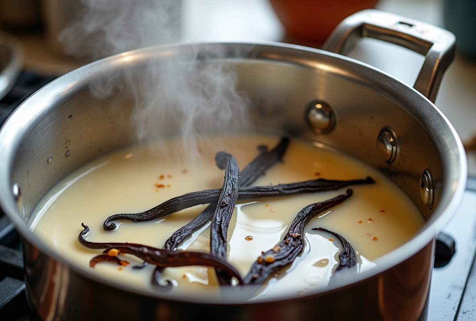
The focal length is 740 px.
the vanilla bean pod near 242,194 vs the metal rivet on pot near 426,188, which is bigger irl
By real-world size, the winner out of the vanilla bean pod near 242,194 and the metal rivet on pot near 426,188 is the vanilla bean pod.

